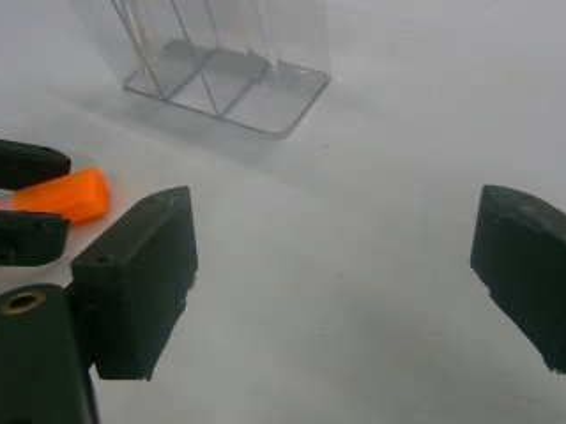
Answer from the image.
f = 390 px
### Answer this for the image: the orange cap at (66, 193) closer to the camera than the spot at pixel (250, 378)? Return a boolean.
false

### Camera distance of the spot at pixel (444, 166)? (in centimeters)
17.8

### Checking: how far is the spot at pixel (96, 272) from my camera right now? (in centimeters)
6.7

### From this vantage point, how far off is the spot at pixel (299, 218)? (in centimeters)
17.5

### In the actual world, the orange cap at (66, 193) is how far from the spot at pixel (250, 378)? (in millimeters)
121

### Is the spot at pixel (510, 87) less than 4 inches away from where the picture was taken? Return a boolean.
false

